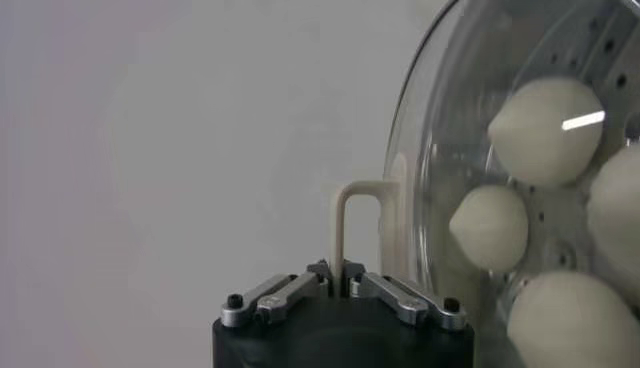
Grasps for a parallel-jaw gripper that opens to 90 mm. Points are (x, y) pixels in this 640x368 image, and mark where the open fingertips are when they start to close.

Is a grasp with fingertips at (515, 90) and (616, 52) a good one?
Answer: No

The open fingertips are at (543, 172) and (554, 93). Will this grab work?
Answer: No

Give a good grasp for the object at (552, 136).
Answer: [[539, 194], [558, 70]]

